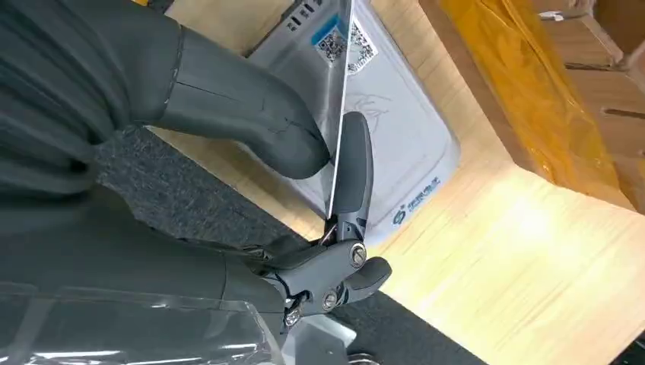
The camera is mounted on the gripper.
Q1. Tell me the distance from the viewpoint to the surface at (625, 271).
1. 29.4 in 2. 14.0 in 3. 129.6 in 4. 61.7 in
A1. 2

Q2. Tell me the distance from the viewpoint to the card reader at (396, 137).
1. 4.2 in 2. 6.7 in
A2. 2

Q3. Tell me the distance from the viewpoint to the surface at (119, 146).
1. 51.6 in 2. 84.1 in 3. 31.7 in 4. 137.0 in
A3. 3

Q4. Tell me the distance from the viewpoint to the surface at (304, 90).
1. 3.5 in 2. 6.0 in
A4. 2

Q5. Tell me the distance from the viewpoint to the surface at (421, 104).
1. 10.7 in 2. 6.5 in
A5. 2

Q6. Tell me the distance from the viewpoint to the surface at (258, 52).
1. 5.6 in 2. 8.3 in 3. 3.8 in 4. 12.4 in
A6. 1

